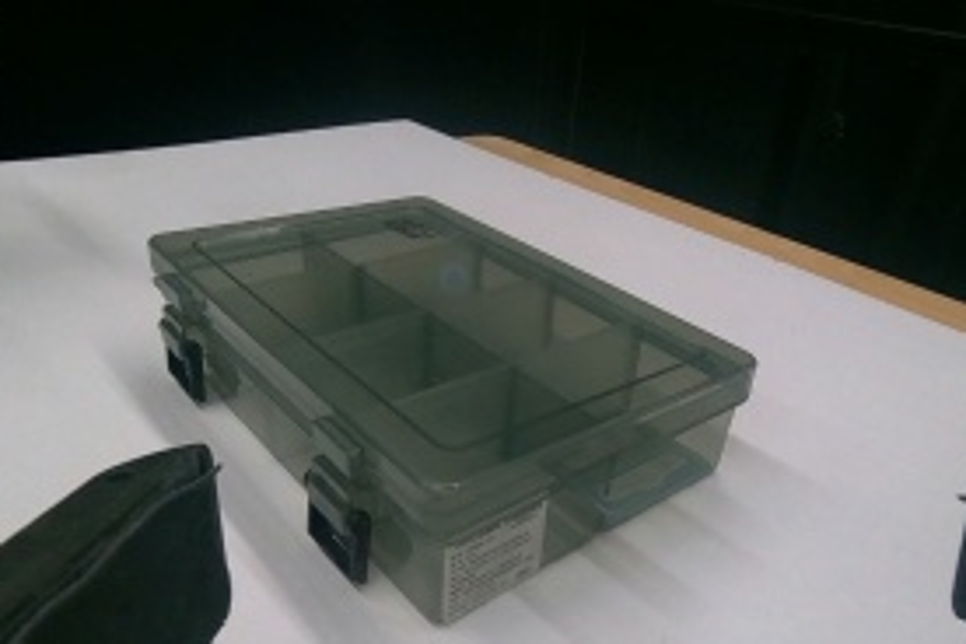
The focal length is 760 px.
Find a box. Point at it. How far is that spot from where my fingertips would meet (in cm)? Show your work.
Where the fingertips would meet: pixel (580, 464), depth ~ 11.2 cm
Box: pixel (488, 404), depth ~ 23.2 cm
Ahead = object depth - fingertip depth = 23.2 - 11.2 = 12.0 cm
Right of the fingertips ~ -1.9 cm
Down from the fingertips ~ -1.1 cm
Total distance = sqrt(ahead**2 + right**2 + down**2) = sqrt(12.0**2 + (-1.9)**2 + (-1.1)**2) = 12.2 cm
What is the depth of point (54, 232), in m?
0.418
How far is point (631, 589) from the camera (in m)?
0.226
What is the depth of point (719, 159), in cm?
150.7
